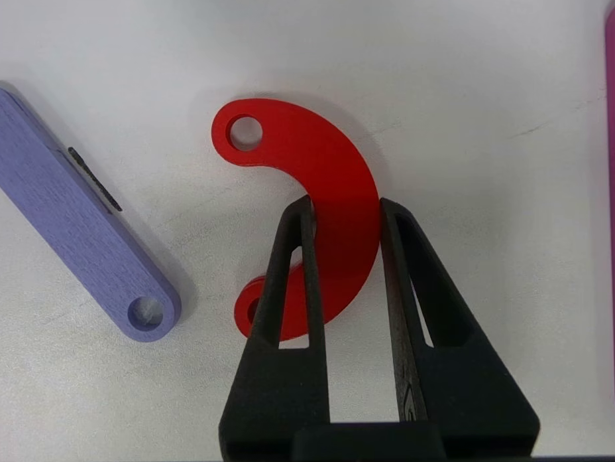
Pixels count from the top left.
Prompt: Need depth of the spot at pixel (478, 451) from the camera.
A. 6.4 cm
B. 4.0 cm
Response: A. 6.4 cm

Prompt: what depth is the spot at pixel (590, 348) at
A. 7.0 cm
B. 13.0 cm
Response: B. 13.0 cm

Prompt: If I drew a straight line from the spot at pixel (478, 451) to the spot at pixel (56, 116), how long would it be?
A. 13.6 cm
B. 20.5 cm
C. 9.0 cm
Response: A. 13.6 cm

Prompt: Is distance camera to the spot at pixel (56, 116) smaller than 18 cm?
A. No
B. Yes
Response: B. Yes

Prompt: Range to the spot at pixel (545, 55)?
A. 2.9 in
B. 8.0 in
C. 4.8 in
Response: C. 4.8 in

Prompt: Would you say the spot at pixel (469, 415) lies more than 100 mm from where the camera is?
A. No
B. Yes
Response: A. No

